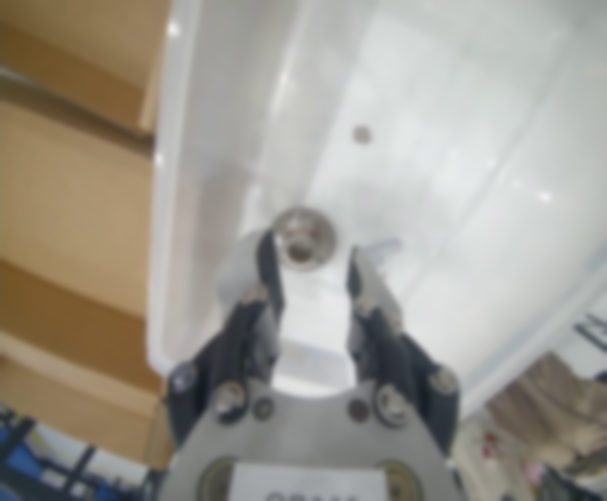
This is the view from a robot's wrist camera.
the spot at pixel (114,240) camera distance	20 centimetres.
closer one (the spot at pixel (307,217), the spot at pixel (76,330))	The spot at pixel (307,217).
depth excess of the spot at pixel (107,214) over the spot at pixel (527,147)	4 centimetres.
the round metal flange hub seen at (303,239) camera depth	17 centimetres.
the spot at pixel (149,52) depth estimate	13 centimetres.
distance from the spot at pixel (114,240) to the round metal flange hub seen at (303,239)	17 centimetres.
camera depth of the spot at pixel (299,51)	13 centimetres.
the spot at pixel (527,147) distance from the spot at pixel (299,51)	17 centimetres.
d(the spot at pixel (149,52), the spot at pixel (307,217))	14 centimetres.
